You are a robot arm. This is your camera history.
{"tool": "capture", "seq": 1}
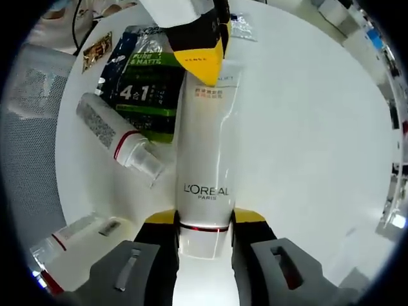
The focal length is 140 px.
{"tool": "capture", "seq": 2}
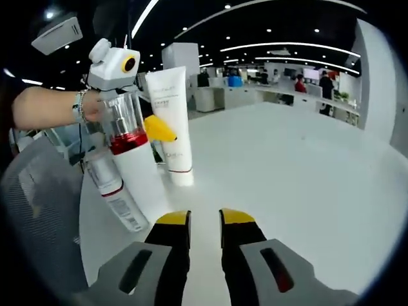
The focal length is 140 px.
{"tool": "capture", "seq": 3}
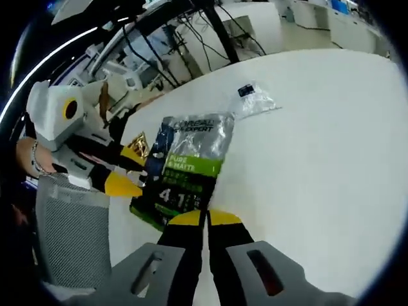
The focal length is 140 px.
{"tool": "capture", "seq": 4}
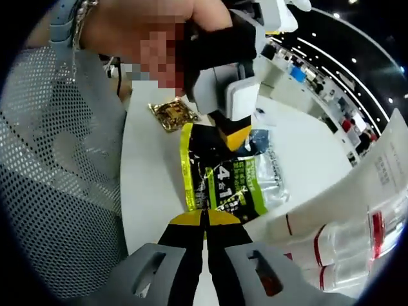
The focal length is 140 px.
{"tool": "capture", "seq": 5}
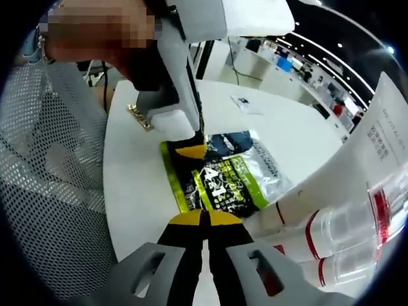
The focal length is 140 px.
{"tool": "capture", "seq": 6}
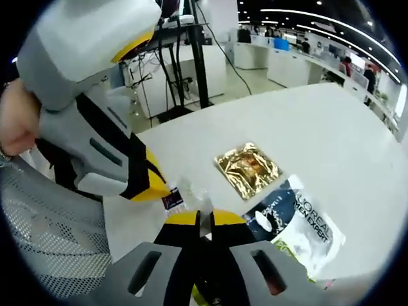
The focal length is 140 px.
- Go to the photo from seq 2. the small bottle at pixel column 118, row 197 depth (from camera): 10.9cm
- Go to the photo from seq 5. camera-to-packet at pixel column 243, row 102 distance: 29.8cm
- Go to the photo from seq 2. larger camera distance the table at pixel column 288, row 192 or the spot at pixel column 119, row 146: The table at pixel column 288, row 192
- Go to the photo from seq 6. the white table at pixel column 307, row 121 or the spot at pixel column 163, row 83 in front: The white table at pixel column 307, row 121
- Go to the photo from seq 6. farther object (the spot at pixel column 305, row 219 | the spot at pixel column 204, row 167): The spot at pixel column 204, row 167
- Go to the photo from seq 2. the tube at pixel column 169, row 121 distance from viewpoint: 17.4cm
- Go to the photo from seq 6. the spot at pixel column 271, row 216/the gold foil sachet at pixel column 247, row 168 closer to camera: The spot at pixel column 271, row 216
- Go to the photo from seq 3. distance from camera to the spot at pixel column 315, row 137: 10.1cm
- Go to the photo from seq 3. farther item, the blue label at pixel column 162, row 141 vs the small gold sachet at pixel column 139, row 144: The small gold sachet
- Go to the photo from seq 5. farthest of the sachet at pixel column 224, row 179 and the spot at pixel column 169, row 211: The sachet at pixel column 224, row 179
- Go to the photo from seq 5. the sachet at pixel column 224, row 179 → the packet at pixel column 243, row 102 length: 22.2cm
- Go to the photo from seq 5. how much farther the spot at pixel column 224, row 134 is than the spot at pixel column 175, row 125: 12.2cm
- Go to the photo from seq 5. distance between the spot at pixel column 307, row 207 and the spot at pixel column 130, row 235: 14.9cm
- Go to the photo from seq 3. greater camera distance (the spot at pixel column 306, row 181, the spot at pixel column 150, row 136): The spot at pixel column 150, row 136
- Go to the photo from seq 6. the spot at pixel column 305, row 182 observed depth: 12.7cm
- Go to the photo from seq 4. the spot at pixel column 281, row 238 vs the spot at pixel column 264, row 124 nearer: The spot at pixel column 281, row 238
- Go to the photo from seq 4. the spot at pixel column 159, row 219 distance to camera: 11.0cm
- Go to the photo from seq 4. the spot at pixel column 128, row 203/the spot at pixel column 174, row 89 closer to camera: The spot at pixel column 128, row 203
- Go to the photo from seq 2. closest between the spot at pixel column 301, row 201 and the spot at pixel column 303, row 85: The spot at pixel column 301, row 201
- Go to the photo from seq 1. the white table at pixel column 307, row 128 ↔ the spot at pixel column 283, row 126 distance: 3.5cm
